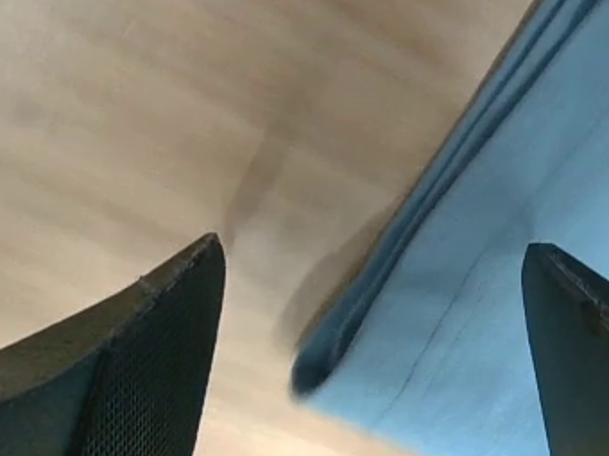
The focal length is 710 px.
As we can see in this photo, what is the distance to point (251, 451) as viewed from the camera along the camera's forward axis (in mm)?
188

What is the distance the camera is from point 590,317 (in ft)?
0.328

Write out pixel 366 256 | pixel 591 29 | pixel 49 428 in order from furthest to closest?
1. pixel 366 256
2. pixel 591 29
3. pixel 49 428

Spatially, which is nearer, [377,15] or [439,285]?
[377,15]

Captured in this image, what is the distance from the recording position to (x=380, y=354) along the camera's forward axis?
0.569 ft

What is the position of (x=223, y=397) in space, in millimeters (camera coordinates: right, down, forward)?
(-19, 41, 180)

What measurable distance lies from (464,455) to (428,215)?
0.074 metres

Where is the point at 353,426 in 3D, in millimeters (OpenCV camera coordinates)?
(13, 51, 185)

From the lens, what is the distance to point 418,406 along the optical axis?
0.595 ft

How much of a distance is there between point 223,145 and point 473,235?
5.9 cm

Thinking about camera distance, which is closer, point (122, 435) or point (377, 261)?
point (122, 435)

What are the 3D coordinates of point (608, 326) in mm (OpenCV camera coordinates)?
(42, 14, 94)

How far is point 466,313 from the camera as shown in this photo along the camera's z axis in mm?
168

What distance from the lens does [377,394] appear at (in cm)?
17.9

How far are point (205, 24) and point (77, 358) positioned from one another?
0.073m

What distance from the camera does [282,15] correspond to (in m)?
0.136

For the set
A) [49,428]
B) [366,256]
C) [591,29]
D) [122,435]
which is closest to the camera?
[49,428]

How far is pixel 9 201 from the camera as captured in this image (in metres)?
0.155

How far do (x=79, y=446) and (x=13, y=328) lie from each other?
0.310 ft

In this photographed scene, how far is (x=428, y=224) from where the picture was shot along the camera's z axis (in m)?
0.156

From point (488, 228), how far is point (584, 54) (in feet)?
0.143

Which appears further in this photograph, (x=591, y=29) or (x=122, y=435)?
(x=591, y=29)

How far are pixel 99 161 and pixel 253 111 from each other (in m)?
0.034
